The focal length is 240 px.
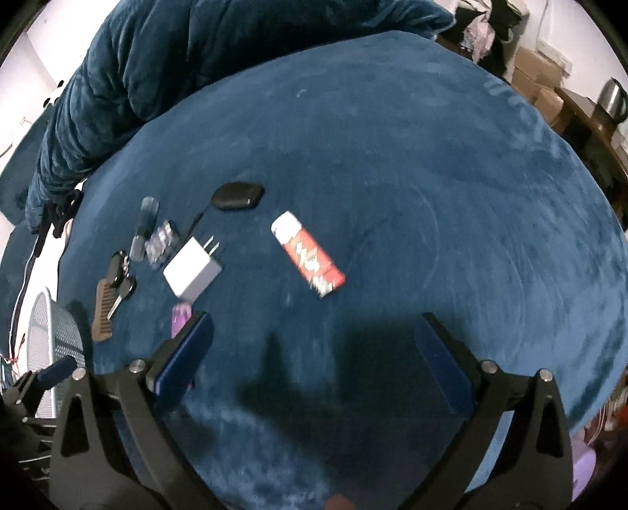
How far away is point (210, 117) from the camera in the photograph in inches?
14.85

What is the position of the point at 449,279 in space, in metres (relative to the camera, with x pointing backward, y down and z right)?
(-0.154, 0.021, 0.102)

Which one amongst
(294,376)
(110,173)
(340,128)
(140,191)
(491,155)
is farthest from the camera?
(110,173)

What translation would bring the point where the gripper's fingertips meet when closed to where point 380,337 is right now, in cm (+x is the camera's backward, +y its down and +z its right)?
(-2.3, 2.3, 4.7)

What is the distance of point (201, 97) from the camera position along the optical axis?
0.451 meters

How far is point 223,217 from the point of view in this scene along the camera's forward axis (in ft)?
0.793

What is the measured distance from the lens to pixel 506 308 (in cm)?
13.0

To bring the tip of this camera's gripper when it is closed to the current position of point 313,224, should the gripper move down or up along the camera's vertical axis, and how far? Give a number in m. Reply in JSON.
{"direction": "up", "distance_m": 0.059}

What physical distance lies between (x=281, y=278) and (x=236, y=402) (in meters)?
0.109

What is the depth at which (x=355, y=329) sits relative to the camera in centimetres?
15.9

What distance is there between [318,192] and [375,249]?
79mm

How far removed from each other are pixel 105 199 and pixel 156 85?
0.319 m

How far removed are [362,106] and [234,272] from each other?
10.11 inches

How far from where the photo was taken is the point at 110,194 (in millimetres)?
382

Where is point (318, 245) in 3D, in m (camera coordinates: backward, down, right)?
(-0.197, -0.004, 0.007)

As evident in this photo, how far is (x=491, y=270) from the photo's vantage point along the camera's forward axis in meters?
0.146

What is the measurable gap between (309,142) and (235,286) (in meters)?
0.178

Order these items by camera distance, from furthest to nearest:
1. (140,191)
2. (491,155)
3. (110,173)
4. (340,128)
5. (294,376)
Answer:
(110,173) > (140,191) > (340,128) > (491,155) > (294,376)

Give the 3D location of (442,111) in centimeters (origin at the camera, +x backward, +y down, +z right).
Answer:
(-23.5, -17.6, 16.8)

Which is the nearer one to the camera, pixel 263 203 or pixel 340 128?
pixel 263 203

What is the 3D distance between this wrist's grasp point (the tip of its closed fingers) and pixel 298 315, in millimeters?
49

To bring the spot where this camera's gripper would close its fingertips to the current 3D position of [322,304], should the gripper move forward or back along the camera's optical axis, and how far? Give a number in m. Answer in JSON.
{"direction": "forward", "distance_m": 0.045}

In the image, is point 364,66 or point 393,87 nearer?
point 393,87

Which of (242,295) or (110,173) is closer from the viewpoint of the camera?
(242,295)

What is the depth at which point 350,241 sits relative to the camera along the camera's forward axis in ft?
0.625

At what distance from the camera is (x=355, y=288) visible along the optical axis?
0.566 ft
